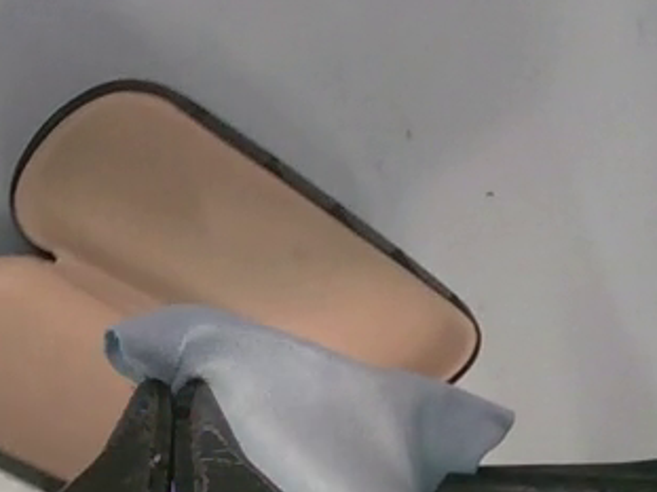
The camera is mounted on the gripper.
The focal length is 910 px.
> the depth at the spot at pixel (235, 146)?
~242 millimeters
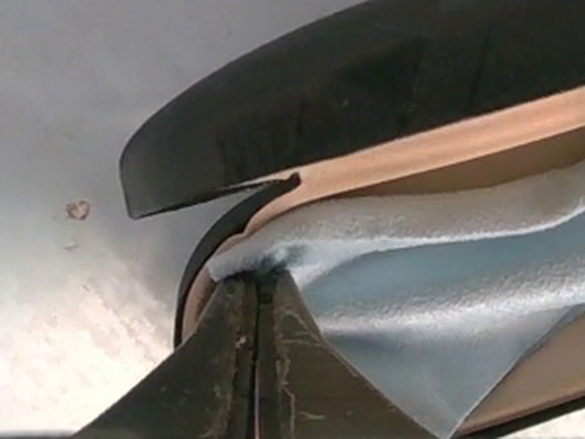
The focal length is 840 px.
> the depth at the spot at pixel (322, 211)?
~143 millimeters
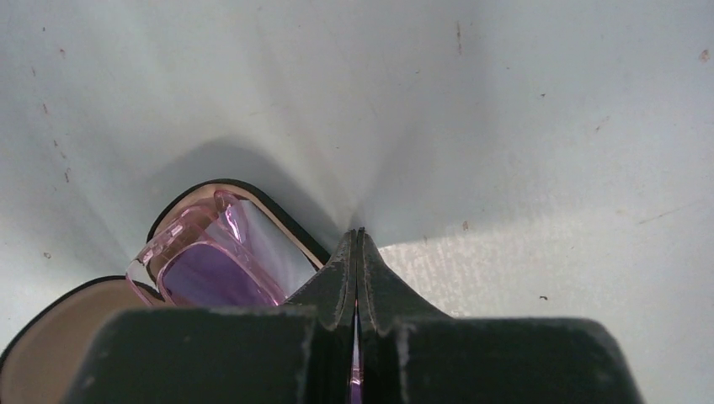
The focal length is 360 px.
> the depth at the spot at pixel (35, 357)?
~150 millimeters
